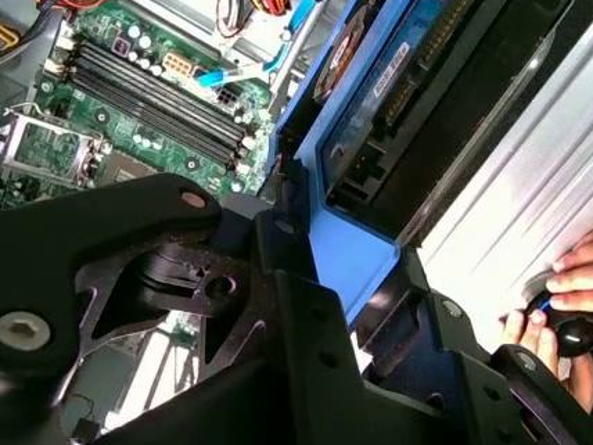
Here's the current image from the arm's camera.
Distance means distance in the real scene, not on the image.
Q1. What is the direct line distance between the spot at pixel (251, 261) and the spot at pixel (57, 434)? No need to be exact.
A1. Around 2 inches

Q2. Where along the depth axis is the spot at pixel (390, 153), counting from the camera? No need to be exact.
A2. Around 6 inches

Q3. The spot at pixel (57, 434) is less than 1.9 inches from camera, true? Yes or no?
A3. No

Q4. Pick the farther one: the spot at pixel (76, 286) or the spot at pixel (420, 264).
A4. The spot at pixel (420, 264)

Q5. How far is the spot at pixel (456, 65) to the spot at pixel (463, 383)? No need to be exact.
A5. Around 3 inches

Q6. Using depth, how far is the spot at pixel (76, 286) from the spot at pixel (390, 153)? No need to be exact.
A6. Around 3 inches

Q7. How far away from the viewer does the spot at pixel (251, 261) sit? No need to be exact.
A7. Around 4 inches

